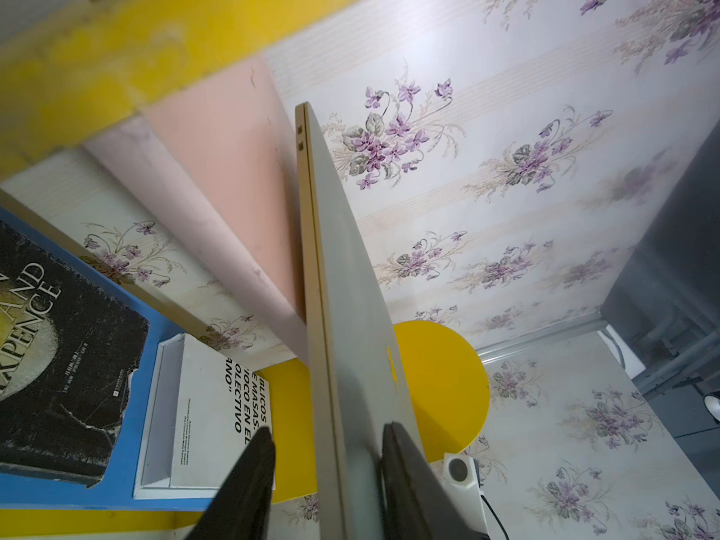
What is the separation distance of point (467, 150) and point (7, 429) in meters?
0.50

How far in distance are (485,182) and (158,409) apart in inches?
19.47

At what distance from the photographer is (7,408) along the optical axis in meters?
0.19

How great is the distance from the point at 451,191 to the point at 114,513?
61.5 cm

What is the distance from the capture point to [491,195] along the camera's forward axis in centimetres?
46.5

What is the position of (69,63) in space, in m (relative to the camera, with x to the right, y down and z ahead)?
(-0.043, -0.028, 0.040)

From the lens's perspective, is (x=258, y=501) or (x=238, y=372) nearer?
(x=258, y=501)

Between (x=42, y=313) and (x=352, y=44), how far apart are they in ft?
1.14

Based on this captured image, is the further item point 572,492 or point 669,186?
point 572,492

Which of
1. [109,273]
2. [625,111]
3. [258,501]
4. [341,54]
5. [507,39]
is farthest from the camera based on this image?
[625,111]

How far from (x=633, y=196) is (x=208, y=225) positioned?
0.69 metres

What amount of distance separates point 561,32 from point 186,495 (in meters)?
0.62

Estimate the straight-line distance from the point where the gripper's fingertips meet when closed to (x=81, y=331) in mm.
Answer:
295

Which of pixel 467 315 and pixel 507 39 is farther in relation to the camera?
pixel 467 315

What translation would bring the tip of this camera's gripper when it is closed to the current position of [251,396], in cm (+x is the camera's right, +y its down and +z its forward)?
(-16.5, 13.9, 37.3)

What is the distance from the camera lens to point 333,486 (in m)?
0.07

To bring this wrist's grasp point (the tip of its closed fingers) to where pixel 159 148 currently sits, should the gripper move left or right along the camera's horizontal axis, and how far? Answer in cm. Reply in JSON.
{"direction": "left", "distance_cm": 2.7}

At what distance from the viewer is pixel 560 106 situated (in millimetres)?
384

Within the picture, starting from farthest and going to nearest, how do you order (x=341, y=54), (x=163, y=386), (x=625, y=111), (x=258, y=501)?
1. (x=625, y=111)
2. (x=163, y=386)
3. (x=341, y=54)
4. (x=258, y=501)

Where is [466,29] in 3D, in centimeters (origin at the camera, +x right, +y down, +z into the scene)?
(9.8, -21.1, 29.3)

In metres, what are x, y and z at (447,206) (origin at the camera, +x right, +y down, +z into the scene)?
(0.127, -0.088, 0.463)

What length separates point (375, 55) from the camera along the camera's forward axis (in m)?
0.29

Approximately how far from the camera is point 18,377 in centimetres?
20.3

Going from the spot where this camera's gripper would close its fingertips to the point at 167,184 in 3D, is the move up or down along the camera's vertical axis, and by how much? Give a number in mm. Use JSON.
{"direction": "up", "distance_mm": 65}

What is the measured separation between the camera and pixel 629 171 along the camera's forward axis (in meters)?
0.50

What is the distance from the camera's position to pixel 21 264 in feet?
0.73

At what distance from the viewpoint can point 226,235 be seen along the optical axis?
69mm
